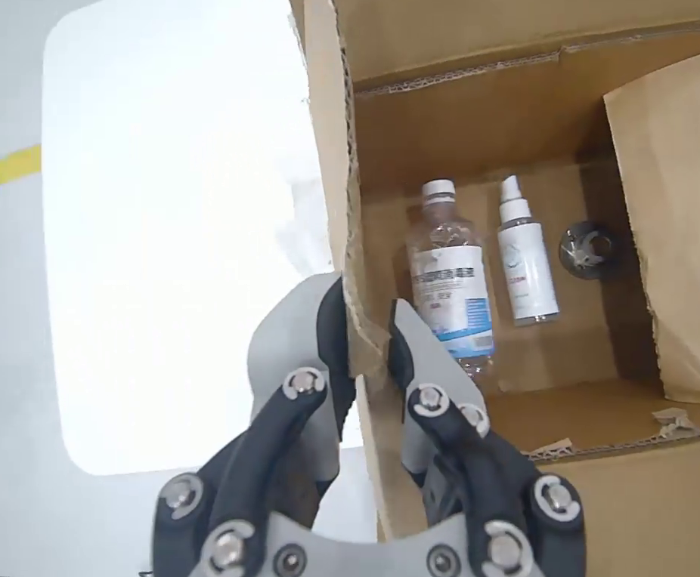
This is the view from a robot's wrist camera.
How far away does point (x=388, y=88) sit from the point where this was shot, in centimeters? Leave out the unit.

23.1

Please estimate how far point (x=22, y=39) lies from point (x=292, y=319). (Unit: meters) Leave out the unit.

1.909

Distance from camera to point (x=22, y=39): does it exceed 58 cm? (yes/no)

Yes.

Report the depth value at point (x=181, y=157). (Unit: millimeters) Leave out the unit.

420

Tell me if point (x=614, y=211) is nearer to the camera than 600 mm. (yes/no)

Yes.

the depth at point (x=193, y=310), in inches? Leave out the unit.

15.6

